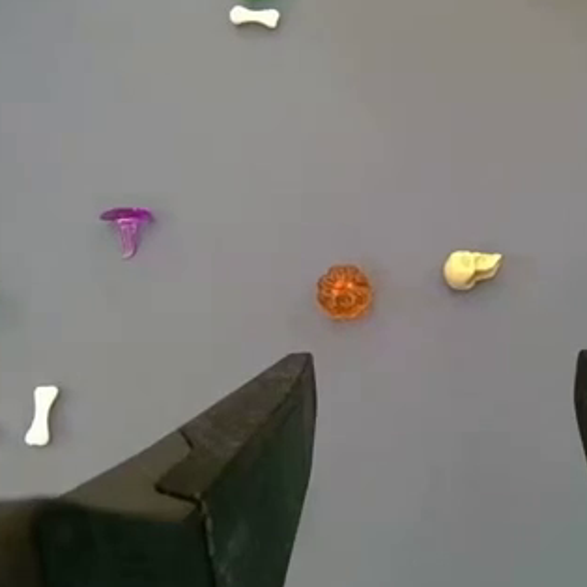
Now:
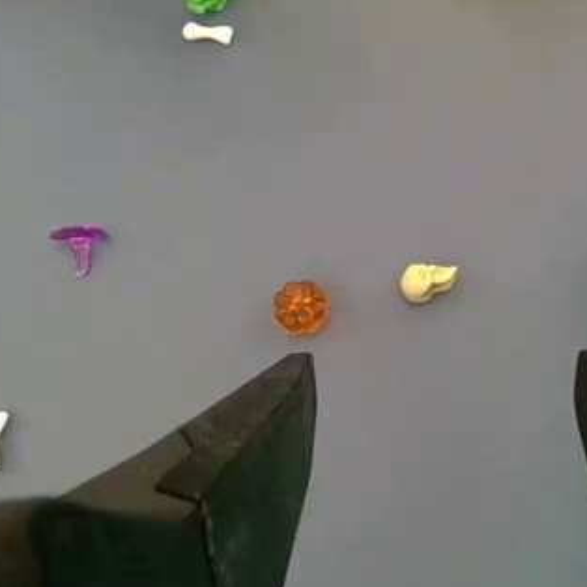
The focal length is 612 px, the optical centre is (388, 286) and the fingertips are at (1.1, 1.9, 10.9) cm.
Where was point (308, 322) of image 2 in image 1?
[350, 307]
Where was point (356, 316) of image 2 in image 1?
[399, 303]
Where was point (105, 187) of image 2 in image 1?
[154, 169]
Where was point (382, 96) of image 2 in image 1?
[428, 81]
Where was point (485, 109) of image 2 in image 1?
[532, 95]
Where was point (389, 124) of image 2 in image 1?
[435, 109]
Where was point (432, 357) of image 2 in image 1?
[474, 346]
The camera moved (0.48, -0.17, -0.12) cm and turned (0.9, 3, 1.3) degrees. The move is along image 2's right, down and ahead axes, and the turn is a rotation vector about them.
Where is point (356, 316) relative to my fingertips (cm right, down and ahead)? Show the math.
Match in image 1: (399, 303)
Lens distortion: small, but the parallax is too slight for a reliable depth
Estimated depth ≈ 26.4 cm
Right of the camera = (x - centre x) · depth / focal length = (356 - 388) · 26.4 / 612 = -1.4 cm
Down from the camera = (y - centre y) · depth / focal length = (316 - 286) · 26.4 / 612 = 1.3 cm
From the fingertips = (right, down, depth) - fingertips = (-1.4, 1.3, 26.4) - (1.1, 1.9, 10.9) = (-2.5, -0.6, 15.5) cm
Between the fingers? no
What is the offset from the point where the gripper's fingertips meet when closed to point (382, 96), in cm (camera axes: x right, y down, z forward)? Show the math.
Match in image 1: (428, 81)
Lens distortion: small
Without the rotation = (428, 81) rotated by (-0.9, -3, -1.3) degrees = (391, 92)
Shift in x = 391 - 382 = 9 px, too small to triangulate
Estimated depth ≈ 29.9 cm
Right of the camera = (x - centre x) · depth / focal length = (382 - 388) · 29.9 / 612 = -0.3 cm
Down from the camera = (y - centre y) · depth / focal length = (96 - 286) · 29.9 / 612 = -9.3 cm
From the fingertips = (right, down, depth) - fingertips = (-0.3, -9.3, 29.9) - (1.1, 1.9, 10.9) = (-1.4, -11.2, 19.0) cm
Between the fingers? no
